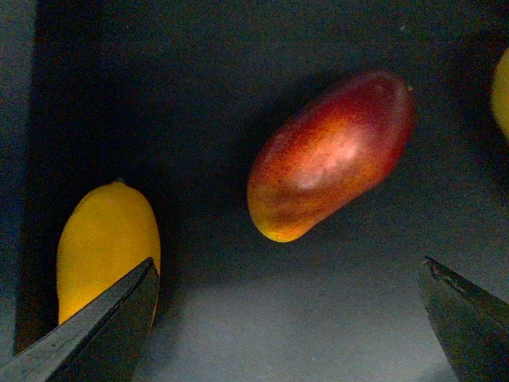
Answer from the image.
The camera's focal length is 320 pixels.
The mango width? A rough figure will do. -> About 58 mm, judging by the image.
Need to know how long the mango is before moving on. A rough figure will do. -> Somewhere around 109 mm.
